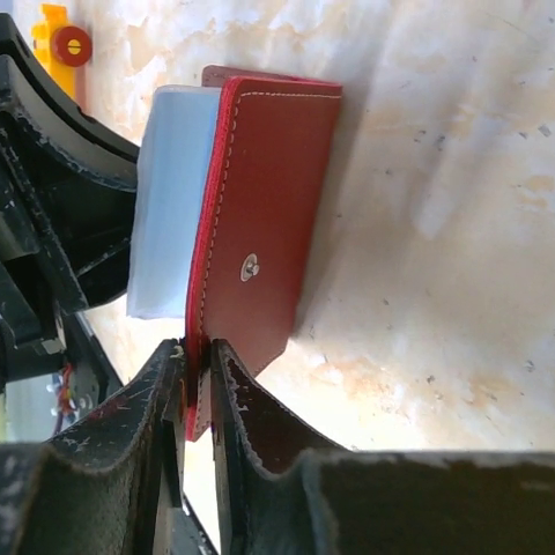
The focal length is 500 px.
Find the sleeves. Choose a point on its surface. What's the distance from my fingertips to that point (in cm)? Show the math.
Where the fingertips would meet: pixel (196, 350), depth: about 14.9 cm
Sleeves: pixel (170, 208), depth: about 14.6 cm
Ahead = object depth - fingertip depth = 14.6 - 14.9 = -0.3 cm
Right of the fingertips: about -0.7 cm
Down from the fingertips: about -4.2 cm
Total distance = sqrt(ahead^2 + right^2 + down^2) = sqrt((-0.3)^2 + (-0.7)^2 + (-4.2)^2) = 4.3 cm
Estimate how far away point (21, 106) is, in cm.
13.4
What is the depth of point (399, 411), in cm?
17.1
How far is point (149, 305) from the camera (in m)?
0.160
